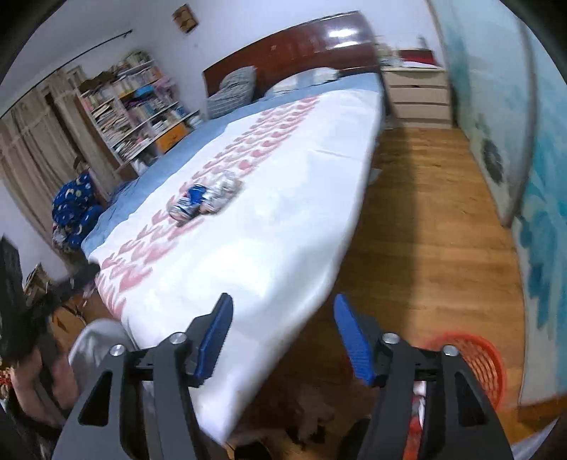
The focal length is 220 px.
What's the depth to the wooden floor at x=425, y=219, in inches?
roughly 30.8 inches

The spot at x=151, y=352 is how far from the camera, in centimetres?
roughly 6.7 centimetres

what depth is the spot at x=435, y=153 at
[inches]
roughly 40.6 inches

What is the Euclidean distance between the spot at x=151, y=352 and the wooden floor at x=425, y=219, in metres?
roughly 0.982 metres

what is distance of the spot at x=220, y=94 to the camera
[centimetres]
roughly 161.8 centimetres

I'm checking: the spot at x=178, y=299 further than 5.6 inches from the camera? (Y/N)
Y

